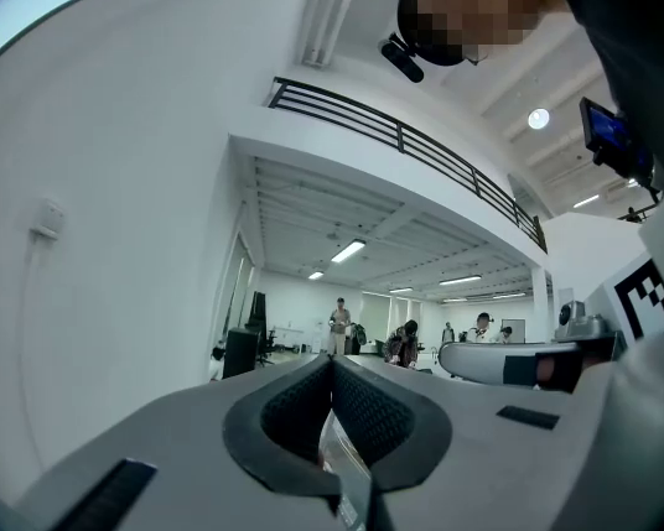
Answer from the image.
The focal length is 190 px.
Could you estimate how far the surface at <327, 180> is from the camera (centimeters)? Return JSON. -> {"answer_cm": 200.5}
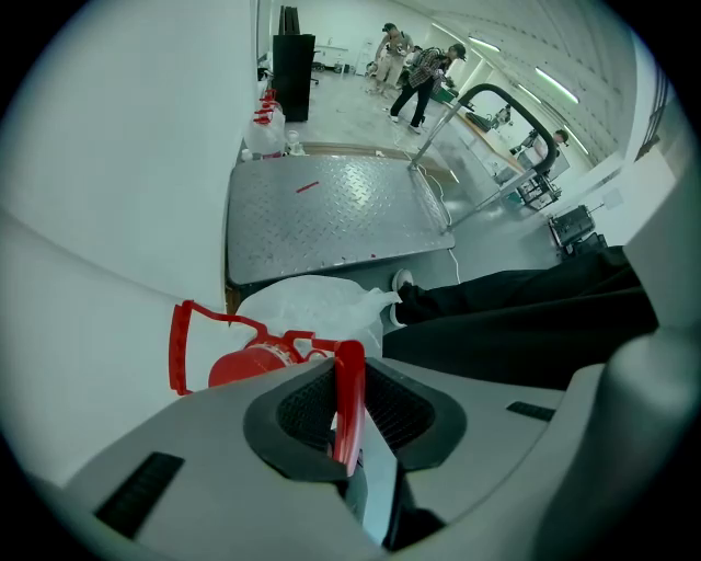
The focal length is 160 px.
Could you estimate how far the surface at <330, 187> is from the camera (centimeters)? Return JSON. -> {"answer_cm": 71.4}
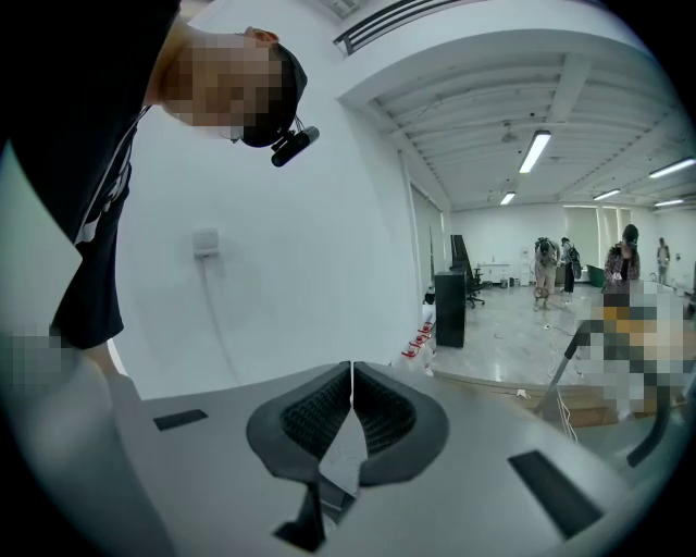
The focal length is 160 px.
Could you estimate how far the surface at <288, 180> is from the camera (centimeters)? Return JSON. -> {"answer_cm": 66.1}
